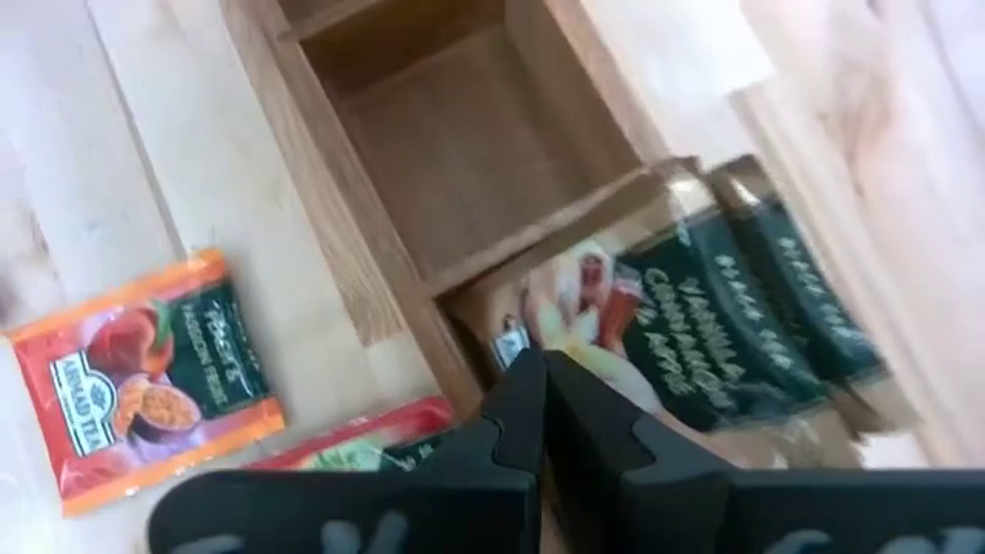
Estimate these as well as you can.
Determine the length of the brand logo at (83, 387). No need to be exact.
~3 cm.
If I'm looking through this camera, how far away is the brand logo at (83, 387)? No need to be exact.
~16 cm.
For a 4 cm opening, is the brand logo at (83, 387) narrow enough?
Yes.
